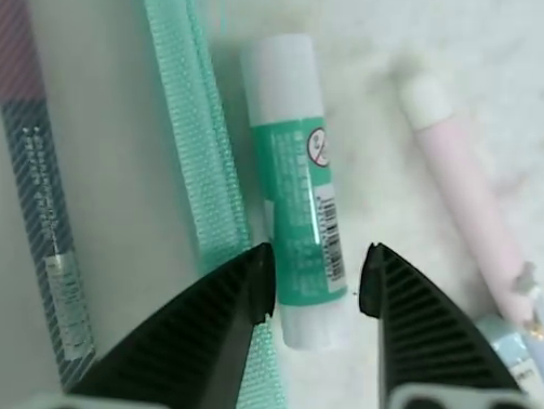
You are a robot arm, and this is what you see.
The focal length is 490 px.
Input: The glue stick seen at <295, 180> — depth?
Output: Around 13.7 centimeters.
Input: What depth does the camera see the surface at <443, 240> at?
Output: Around 15.9 centimeters.
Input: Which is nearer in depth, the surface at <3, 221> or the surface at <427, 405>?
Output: The surface at <427, 405>.
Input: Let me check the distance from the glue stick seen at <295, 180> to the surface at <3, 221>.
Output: Around 9.0 centimeters.
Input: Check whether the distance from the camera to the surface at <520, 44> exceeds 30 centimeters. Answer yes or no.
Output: No.
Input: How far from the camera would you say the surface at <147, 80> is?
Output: Around 14.9 centimeters.
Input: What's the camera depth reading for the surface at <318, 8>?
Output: Around 15.0 centimeters.
